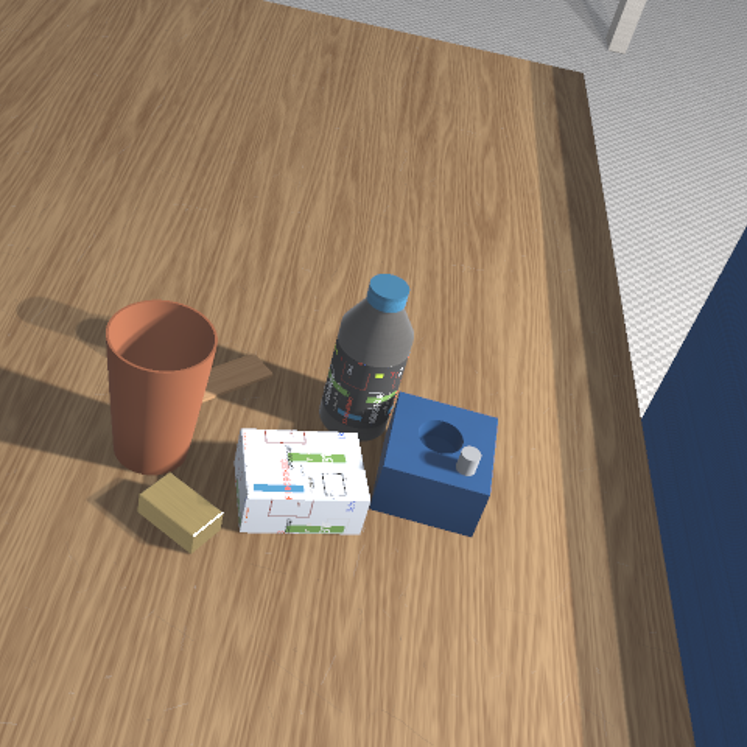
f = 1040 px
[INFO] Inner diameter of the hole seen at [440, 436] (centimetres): 3.5 cm
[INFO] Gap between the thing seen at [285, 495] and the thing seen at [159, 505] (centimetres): 1.4 cm
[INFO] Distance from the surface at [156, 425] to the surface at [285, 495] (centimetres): 10.3 cm
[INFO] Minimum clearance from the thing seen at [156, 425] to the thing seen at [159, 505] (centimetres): 1.4 cm
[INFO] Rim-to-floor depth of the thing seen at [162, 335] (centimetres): 11.1 cm
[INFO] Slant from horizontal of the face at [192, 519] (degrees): 0°
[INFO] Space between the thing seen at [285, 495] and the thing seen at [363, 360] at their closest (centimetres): 2.9 cm
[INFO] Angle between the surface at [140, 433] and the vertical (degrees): 5°
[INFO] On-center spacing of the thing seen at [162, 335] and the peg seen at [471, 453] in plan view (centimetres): 23.2 cm
